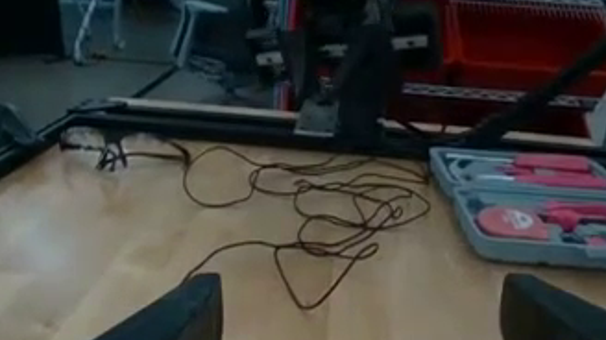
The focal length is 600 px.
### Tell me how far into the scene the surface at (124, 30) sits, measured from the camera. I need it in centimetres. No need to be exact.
Approximately 497 centimetres

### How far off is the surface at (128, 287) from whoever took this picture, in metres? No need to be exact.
Approximately 0.44 metres

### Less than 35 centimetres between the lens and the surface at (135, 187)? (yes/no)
No

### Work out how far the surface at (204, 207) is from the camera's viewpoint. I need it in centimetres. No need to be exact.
Approximately 58 centimetres

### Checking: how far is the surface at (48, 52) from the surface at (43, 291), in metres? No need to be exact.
Approximately 4.57 metres

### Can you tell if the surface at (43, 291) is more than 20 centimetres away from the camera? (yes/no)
Yes

